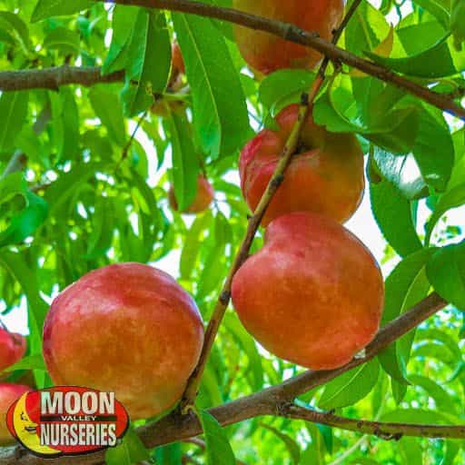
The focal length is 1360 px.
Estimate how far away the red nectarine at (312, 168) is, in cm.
60.2
